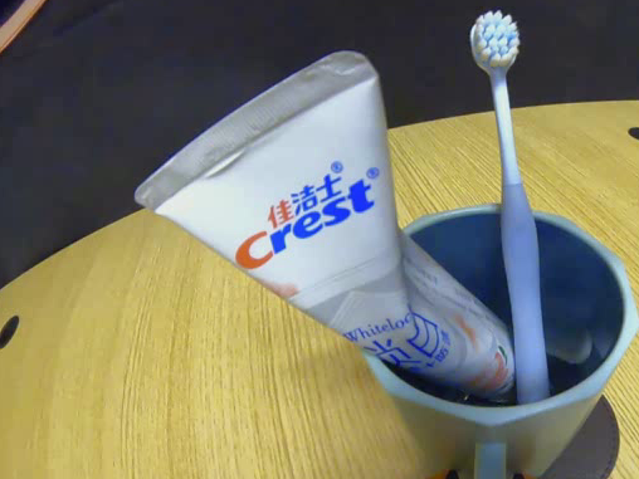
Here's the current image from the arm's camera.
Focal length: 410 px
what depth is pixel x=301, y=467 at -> 21.4 centimeters
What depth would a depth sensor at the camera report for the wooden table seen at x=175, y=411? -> 28.0 centimeters
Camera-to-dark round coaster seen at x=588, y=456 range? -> 14.7 centimeters
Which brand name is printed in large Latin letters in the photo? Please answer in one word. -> Crest
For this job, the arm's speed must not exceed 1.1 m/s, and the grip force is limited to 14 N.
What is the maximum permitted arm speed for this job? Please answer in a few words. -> 1.1 m/s
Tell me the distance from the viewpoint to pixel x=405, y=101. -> 43.7 centimeters
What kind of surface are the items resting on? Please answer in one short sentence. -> The items are on a light brown wooden tabletop.
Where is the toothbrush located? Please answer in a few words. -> Inside the pale blue cup
